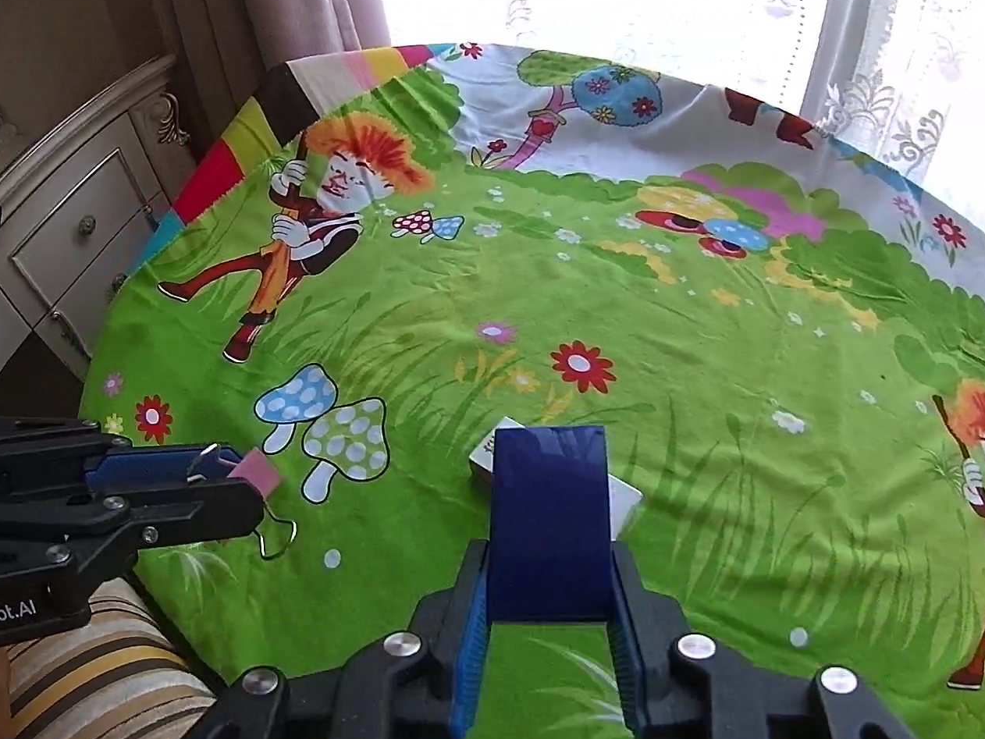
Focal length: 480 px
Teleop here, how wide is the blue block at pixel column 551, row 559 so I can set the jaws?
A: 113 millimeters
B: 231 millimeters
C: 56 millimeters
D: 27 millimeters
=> D
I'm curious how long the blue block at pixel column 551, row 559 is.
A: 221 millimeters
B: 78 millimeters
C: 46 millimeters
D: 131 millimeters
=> C
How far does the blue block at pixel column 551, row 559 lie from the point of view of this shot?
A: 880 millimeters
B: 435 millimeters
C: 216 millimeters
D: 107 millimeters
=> D
